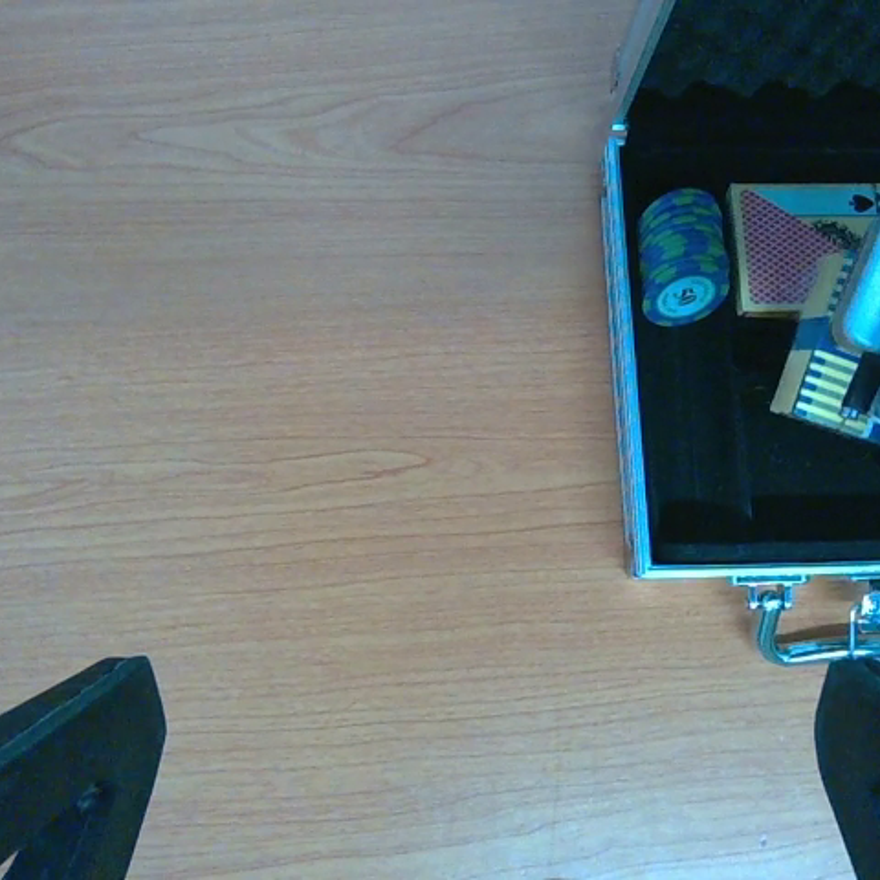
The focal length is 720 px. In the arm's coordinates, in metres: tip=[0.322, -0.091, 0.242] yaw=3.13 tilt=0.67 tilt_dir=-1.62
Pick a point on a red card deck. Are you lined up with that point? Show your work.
Red card deck: pixel (798, 248)
Spot straight below the gripper: (472, 641)
Offset right in the picture ≈ 0.151 m
Offset up in the picture ≈ 0.178 m
Picture right, in the arm's axes = (cos(yaw), sin(yaw)) = (cos(3.13), sin(3.13)) = (-1.000, 0.012)
Picture up, in the arm's axes = (-sin(yaw), cos(yaw)) = (-0.012, -1.000)
Move = offset right * picture right + offset up * picture up = 0.151 * (-1.000, 0.012) + 0.178 * (-0.012, -1.000) = (-0.153, -0.176) m
Goal = tip + move = (0.322, -0.091) + (-0.153, -0.176) = (0.169, -0.267) m
Length of the move = sqrt((-0.153)^2 + (-0.176)^2) = 0.233 m
Lined up (within 0.02 m)? 0.233 >= 0.02, so no
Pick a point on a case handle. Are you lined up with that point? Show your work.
Case handle: pixel (858, 622)
Spot straight below the gripper: (472, 641)
Offset right in the picture ≈ 0.167 m
Offset up in the picture ≈ 0.008 m
Picture right, in the arm's axes = (cos(yaw), sin(yaw)) = (cos(3.13), sin(3.13)) = (-1.000, 0.012)
Picture up, in the arm's axes = (-sin(yaw), cos(yaw)) = (-0.012, -1.000)
Move = offset right * picture right + offset up * picture up = 0.167 * (-1.000, 0.012) + 0.008 * (-0.012, -1.000) = (-0.167, -0.006) m
Goal = tip + move = (0.322, -0.091) + (-0.167, -0.006) = (0.155, -0.097) m
Length of the move = sqrt((-0.167)^2 + (-0.006)^2) = 0.167 m
Lined up (within 0.02 m)? 0.167 >= 0.02, so no
